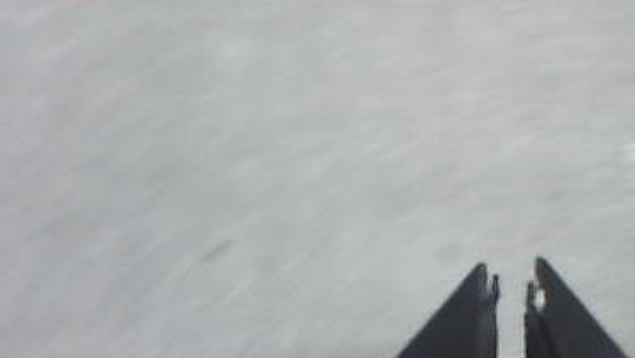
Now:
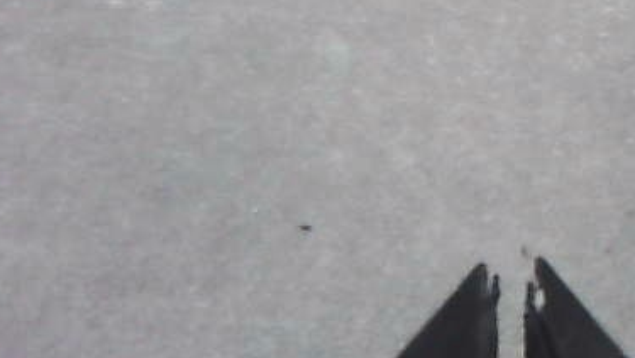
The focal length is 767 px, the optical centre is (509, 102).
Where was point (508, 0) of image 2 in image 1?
out of view
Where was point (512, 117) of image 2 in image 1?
[426, 108]
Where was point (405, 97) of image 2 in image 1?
[312, 97]
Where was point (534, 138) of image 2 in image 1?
[451, 128]
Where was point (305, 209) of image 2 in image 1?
[215, 236]
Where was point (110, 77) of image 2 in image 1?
out of view
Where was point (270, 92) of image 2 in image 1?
[165, 107]
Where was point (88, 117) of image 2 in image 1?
out of view
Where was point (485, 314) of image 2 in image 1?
on the gripper
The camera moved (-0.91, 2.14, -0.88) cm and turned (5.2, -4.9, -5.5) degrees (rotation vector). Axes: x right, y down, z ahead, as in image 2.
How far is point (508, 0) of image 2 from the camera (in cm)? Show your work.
In image 1: out of view, so can't triangulate
Depth by eye ≈ 37.9 cm
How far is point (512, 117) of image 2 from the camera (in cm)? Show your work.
In image 1: (426, 108)
Lens distortion: small
With the camera's turn undone = (426, 108) rotated by (-5.2, 4.9, 5.5) degrees = (488, 173)
Parallax in y = 173 - 117 = 56 px
Pixels from centre = 173 - 102 = 71 px
Depth = (focal length * move down - pixels from centre * move ahead) / parallax = (767 * 2.14 - 71 * (-0.88)) / 56 = (1641.38 - (-62.48)) / 56 = 1703.86 / 56 = 30.4 cm
